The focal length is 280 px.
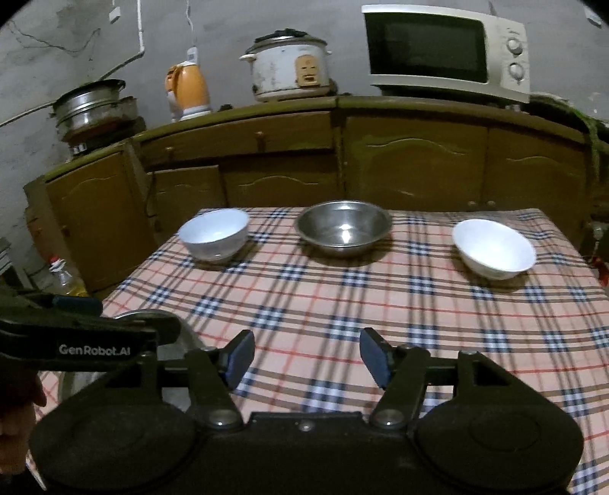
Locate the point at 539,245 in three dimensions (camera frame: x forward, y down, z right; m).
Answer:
(0.433, -0.043, 0.479)

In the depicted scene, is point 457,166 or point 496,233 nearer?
point 496,233

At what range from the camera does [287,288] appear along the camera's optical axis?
1.391 ft

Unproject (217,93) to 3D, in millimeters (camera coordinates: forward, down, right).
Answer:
(1151, -844, -425)

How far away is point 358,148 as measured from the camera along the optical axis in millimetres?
679

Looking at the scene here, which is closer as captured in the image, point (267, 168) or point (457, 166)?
point (457, 166)

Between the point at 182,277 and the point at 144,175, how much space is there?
0.742m

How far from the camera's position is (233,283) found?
448 mm

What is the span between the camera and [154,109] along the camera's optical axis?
4.208ft

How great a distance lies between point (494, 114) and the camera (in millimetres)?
499

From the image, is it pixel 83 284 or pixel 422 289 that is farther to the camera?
pixel 83 284

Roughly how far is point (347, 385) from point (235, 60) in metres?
1.367

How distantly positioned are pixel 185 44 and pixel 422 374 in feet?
5.338

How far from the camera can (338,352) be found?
31.8cm

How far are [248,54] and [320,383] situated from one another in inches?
38.03

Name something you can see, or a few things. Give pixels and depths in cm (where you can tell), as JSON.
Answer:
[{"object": "rice cooker", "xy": [289, 69], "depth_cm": 73.0}, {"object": "orange kettle", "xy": [188, 91], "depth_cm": 82.8}, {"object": "microwave", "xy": [445, 50], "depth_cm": 50.6}, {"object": "plate", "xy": [179, 343]}]

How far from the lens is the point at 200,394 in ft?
0.217

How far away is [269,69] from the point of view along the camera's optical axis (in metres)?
0.739
